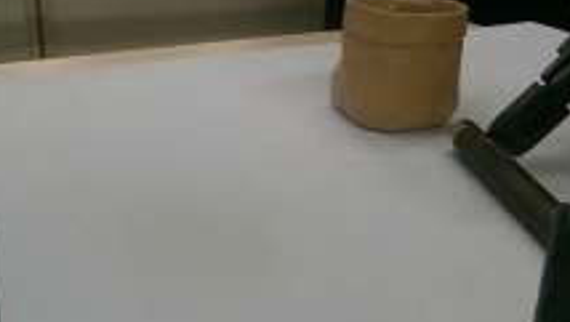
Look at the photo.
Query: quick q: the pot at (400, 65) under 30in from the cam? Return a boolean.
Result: True
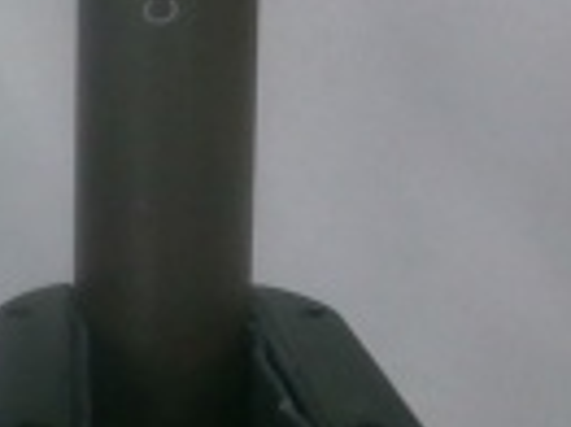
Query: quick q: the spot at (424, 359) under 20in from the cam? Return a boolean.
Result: True
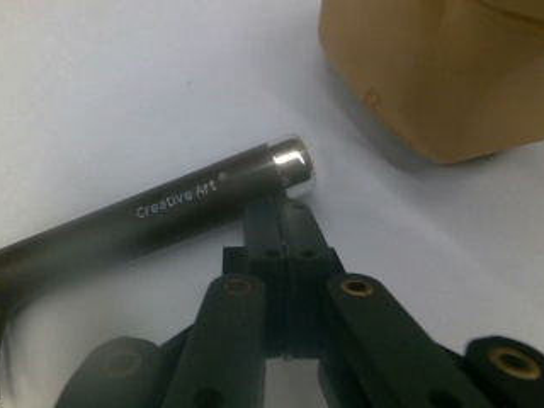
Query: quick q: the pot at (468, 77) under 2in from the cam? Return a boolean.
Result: False
